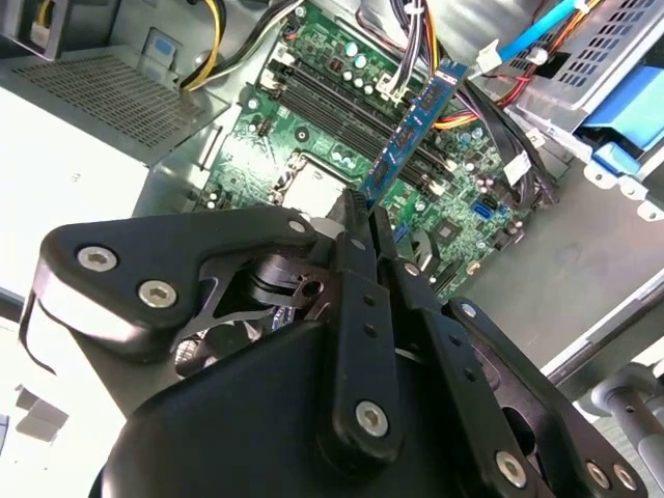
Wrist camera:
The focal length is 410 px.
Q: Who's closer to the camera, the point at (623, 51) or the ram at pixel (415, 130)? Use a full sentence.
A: Of the ram at pixel (415, 130) and the point at (623, 51), the one nearer the lens is the ram at pixel (415, 130).
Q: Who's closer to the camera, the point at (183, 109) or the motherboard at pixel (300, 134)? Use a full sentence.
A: Of the motherboard at pixel (300, 134) and the point at (183, 109), the one nearer the lens is the point at (183, 109).
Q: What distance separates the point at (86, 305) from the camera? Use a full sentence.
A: In camera coordinates, the point at (86, 305) has a depth of 6.7 centimeters.
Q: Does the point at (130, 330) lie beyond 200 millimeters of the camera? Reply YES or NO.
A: NO
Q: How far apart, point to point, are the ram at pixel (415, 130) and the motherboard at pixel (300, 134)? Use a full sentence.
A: The Euclidean distance from the ram at pixel (415, 130) to the motherboard at pixel (300, 134) measures 18.1 centimeters.
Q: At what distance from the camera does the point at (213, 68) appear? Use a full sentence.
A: Measured from the camera, the point at (213, 68) is 29.3 centimeters away.
